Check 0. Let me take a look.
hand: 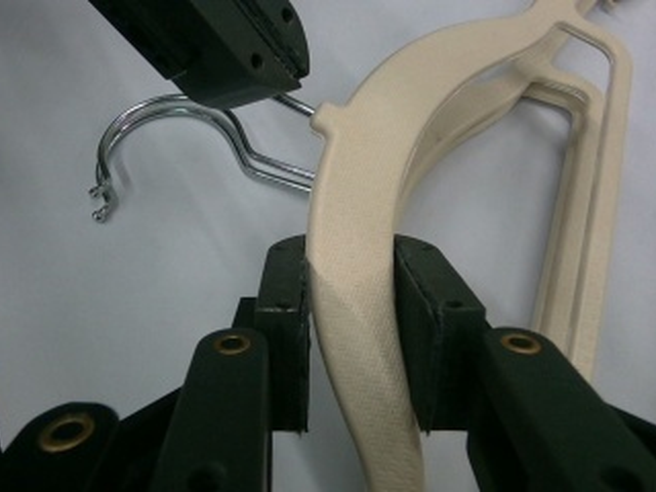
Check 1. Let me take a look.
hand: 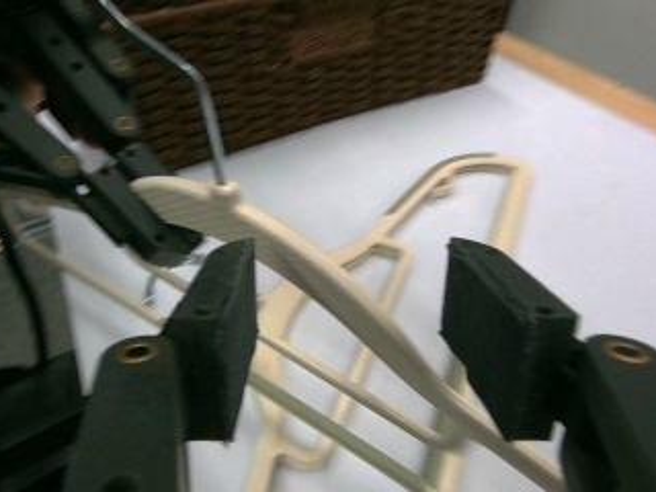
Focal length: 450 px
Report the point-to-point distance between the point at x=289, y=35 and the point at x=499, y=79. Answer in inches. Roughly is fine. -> roughly 10 in
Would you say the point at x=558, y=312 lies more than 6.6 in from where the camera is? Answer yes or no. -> no
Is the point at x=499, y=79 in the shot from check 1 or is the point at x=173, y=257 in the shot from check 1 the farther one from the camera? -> The point at x=499, y=79 in the shot from check 1, it's more distant.
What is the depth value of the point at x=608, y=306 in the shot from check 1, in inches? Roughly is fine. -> Maybe 11 in.
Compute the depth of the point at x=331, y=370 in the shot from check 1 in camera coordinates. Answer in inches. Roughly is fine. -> That's 10 in.
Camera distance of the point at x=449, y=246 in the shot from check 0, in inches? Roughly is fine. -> I'd say 5 in.
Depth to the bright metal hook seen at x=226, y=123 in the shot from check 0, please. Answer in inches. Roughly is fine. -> It's 6 in away.
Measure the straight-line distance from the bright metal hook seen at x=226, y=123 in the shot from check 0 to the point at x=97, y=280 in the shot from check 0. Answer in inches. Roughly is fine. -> About 3 in, straight-line.
